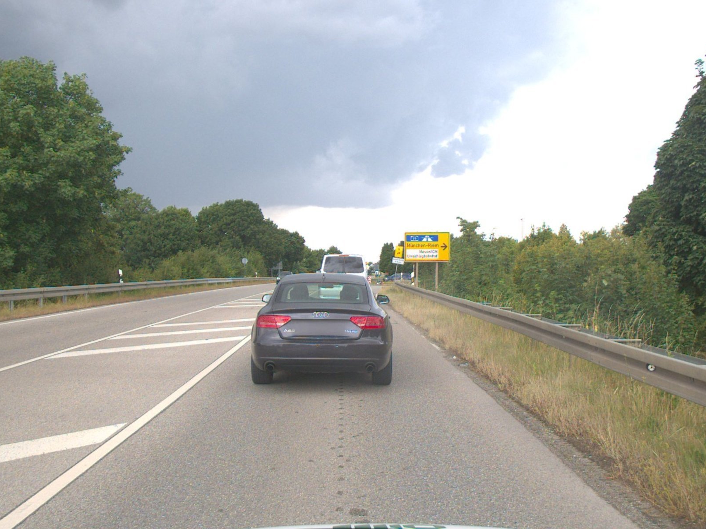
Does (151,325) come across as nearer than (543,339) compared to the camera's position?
No

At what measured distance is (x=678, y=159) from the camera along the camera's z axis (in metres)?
15.9

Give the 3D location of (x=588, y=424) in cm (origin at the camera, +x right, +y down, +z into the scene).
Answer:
(208, 135, 631)

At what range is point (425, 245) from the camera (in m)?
37.6

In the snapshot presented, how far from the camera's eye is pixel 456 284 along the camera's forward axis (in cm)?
2909

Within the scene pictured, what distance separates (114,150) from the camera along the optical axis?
3045 centimetres

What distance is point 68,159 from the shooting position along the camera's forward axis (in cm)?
2676

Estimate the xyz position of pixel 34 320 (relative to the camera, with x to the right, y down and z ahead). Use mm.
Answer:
(-8681, 1454, 19391)

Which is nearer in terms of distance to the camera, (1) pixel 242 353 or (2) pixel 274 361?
(2) pixel 274 361

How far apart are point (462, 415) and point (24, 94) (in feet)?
83.7

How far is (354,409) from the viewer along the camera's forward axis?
7.70m

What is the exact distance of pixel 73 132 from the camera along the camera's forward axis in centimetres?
3119

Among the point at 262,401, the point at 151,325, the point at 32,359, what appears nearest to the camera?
the point at 262,401

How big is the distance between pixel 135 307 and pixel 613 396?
21.7m

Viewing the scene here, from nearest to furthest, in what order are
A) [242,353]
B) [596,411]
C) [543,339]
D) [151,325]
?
[596,411] → [543,339] → [242,353] → [151,325]

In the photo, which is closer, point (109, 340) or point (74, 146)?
point (109, 340)

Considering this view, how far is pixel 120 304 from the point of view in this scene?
27.0m

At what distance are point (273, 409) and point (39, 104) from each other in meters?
25.4

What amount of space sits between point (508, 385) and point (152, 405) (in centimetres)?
426

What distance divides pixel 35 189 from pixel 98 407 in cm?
2080

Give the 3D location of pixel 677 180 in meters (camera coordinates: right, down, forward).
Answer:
(7.35, -1.81, 16.13)

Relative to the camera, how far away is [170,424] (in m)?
6.85

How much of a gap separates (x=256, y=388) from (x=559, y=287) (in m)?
10.1
